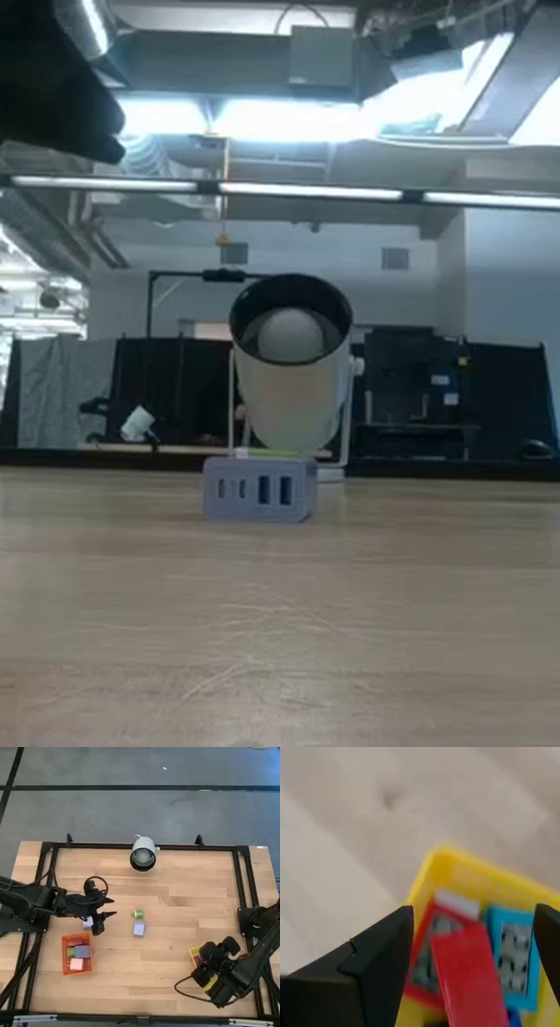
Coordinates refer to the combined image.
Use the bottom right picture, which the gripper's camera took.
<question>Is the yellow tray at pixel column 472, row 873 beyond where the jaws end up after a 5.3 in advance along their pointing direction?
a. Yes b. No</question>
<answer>b.</answer>
